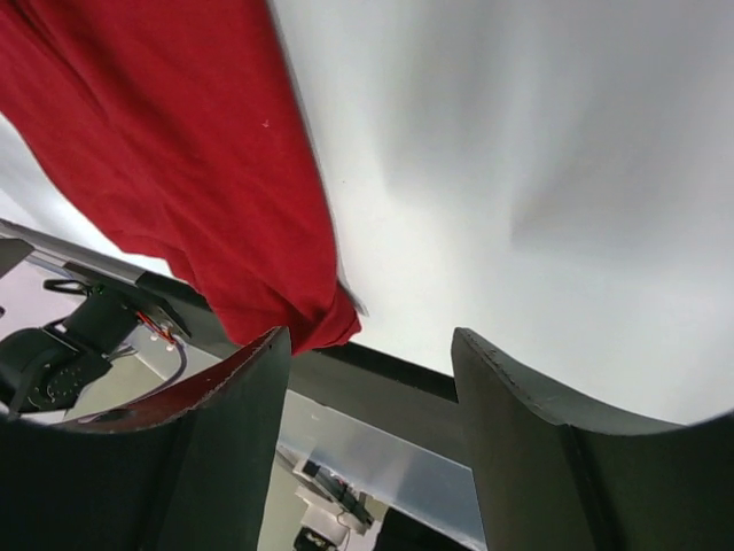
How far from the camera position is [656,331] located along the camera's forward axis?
0.162 metres

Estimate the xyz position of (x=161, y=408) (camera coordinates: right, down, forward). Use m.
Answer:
(-0.038, 0.024, 0.080)

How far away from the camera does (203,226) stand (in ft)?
0.752

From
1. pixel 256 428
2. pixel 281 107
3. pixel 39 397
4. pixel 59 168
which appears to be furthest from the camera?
pixel 39 397

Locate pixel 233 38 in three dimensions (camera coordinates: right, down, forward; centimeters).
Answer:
(-4.4, -7.7, 14.3)

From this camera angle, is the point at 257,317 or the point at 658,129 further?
the point at 257,317

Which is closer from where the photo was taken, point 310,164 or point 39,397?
point 310,164

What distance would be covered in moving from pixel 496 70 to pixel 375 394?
0.259 meters

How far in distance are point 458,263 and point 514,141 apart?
0.217 feet

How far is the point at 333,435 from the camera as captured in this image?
0.483 meters

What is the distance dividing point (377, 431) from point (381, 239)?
24.7 centimetres

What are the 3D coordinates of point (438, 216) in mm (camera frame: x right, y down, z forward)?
(28, -23, 174)

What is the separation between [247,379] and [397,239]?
0.111 m

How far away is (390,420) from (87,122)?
0.291 m

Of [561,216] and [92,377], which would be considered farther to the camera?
[92,377]

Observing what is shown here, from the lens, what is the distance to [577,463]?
64 millimetres

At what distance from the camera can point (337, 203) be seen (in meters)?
0.197

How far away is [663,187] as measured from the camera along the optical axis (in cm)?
12.1

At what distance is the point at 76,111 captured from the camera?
0.234 meters

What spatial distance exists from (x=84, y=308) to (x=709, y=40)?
0.538 meters

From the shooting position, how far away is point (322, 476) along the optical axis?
668mm

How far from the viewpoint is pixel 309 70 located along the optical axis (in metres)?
0.151

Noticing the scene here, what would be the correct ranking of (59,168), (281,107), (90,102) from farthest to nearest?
(59,168)
(90,102)
(281,107)
